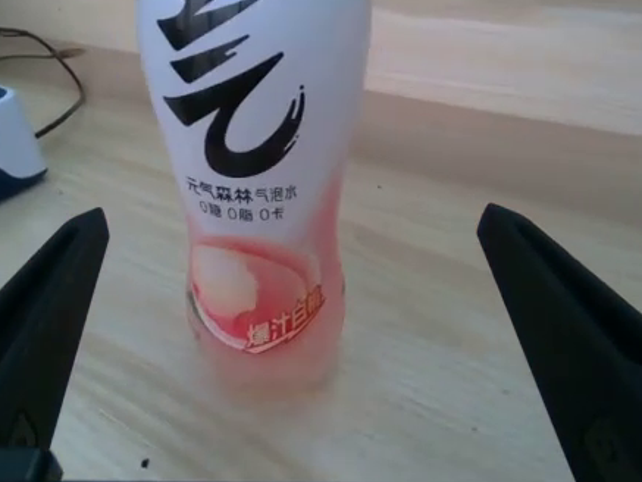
Prompt: Is point (297, 344) more remote from the camera than point (473, 83)? Answer yes or no.
Response: no

Prompt: Point (166, 475) vs point (37, 19): is the first one nearer the camera? Answer yes or no.
Response: yes

Prompt: Which is farther from the spot the photo was taken from, point (93, 191) or point (556, 325)? Tell me briefly.
Response: Probably point (93, 191).

Prompt: Find the real distance, not the image one, between point (24, 368) and point (166, 475). Tell me briefly.
Response: Approximately 0.109 metres.

Prompt: Where along the depth axis is point (24, 368), counting from the camera? Tell me briefly.
Response: Somewhere near 0.072 metres.

Prompt: How far apart, point to point, are point (473, 83) and point (297, 344)? Tell me briefly.
Response: 0.304 metres or so.

